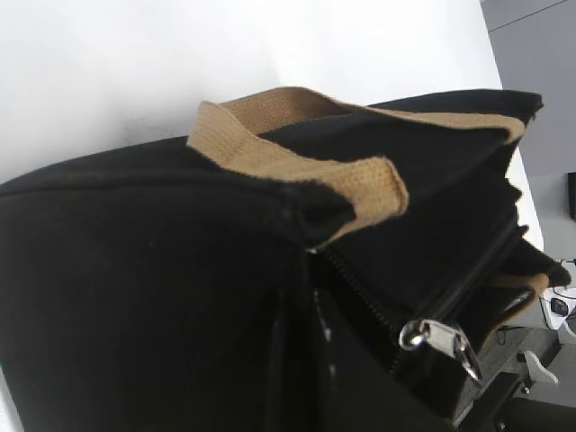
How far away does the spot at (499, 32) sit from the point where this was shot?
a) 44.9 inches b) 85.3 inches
a) 44.9 inches
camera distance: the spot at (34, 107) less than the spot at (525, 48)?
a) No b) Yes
b) Yes
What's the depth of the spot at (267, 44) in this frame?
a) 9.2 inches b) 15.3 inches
b) 15.3 inches
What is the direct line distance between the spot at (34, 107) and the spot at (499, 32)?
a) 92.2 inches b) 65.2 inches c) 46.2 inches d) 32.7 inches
c) 46.2 inches
